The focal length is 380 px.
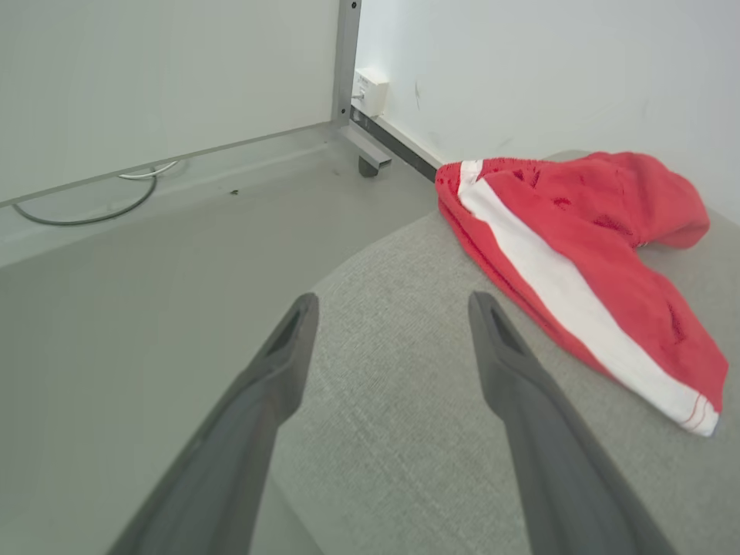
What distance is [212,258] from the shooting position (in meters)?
0.669

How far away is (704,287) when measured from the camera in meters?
0.274

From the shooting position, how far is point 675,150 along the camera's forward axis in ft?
1.789

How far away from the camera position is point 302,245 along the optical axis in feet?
2.369

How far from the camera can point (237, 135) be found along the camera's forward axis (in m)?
0.752

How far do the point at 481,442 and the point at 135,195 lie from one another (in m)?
0.801

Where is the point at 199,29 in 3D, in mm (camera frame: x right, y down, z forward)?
(-269, -392, 602)

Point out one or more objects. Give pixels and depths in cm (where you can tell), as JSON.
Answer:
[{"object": "garment", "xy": [582, 253], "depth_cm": 25.3}, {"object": "cable", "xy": [89, 220]}]

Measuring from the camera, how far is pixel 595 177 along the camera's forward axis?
28.9 cm

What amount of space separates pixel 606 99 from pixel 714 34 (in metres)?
0.154

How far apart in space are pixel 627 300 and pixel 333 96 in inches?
30.02

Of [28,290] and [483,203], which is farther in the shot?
[28,290]

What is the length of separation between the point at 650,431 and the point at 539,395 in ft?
0.644

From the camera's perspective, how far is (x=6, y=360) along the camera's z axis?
1.636 feet

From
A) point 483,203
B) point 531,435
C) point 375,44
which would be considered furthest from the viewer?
point 375,44

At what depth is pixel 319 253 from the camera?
713 mm

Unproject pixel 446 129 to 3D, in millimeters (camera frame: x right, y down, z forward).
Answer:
(177, -340, 853)

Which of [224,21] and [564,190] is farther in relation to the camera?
[224,21]
